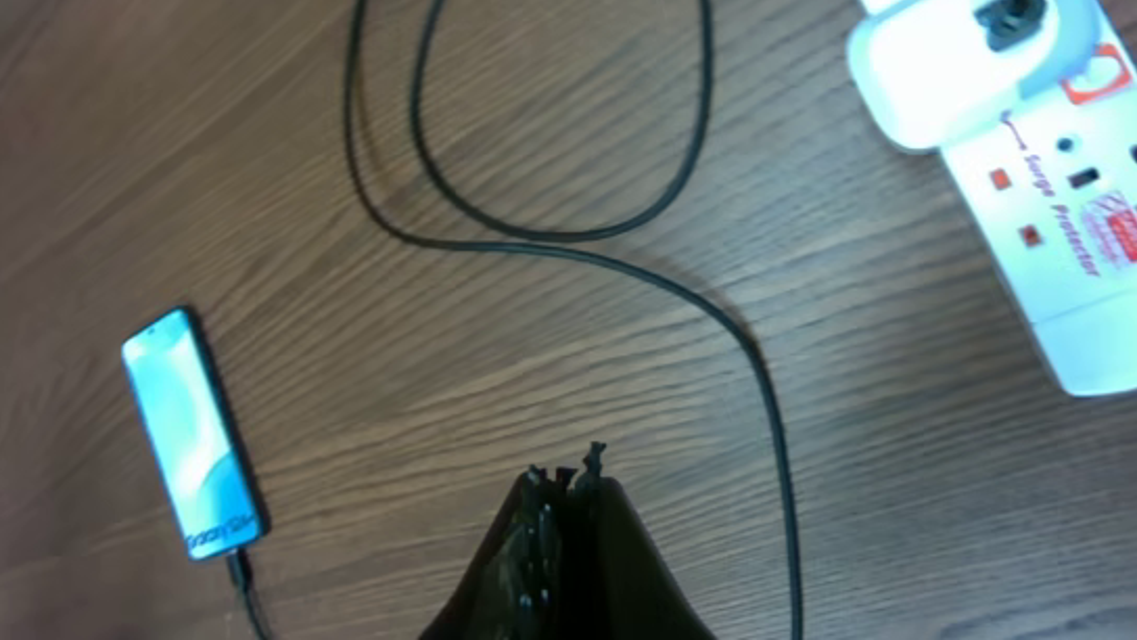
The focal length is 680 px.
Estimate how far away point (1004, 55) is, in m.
0.209
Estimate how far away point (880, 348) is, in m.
0.282
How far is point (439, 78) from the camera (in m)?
0.360
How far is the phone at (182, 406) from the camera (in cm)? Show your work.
Real size ≈ 15.5 cm
Endpoints: (154, 323), (230, 549)
Size in pixels = √((230 − 154)² + (549 − 323)²) = 238 px
Depth = focal length × real size ÷ size in pixels = 680 × 15.5 ÷ 238 = 44.3 cm
